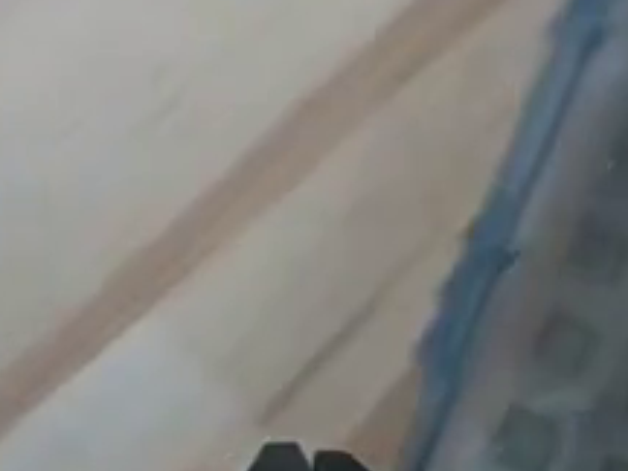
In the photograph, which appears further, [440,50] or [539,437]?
[440,50]

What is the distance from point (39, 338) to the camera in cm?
13.9

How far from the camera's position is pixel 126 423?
0.138m

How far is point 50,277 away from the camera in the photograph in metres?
0.143

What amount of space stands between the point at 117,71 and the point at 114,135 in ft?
0.037

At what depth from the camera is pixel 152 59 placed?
157 mm

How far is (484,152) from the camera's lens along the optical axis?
162mm

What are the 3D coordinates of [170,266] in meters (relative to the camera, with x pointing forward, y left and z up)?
(0.147, 0.023, -0.005)

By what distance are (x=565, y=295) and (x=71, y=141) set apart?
0.270ft

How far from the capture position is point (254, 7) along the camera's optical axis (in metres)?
0.163

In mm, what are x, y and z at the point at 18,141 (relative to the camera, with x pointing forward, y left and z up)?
(148, 47, 15)

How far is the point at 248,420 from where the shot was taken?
5.56 inches

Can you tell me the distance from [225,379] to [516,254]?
0.168 ft

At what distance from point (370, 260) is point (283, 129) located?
26 mm

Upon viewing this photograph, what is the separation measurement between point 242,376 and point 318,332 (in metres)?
0.014

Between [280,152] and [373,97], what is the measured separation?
19mm

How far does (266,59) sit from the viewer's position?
0.527 feet

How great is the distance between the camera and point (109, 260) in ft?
0.476

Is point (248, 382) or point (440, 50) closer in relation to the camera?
point (248, 382)

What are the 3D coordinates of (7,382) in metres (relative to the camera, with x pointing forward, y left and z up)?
(0.136, 0.046, -0.022)
